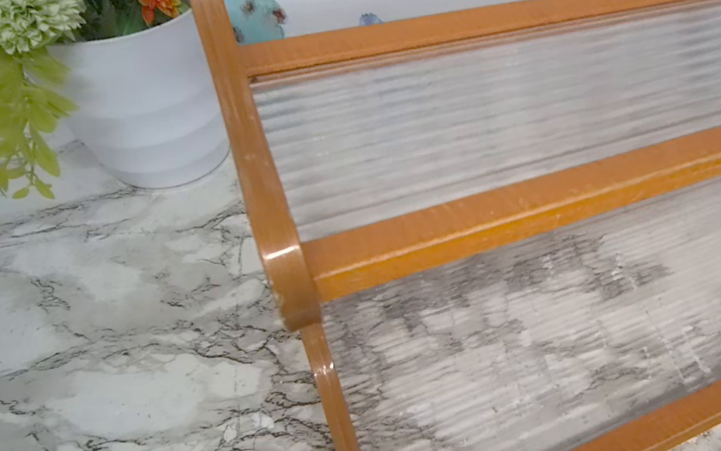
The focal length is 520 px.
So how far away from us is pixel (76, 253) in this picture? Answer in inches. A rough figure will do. 16 inches.
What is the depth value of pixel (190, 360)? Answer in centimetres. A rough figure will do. 34 centimetres.
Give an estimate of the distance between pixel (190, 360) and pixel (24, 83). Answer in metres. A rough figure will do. 0.17 metres.
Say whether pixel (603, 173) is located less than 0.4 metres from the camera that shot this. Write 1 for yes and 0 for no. 1
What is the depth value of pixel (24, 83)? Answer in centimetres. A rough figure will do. 35 centimetres.
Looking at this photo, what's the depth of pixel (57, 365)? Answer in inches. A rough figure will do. 14 inches.
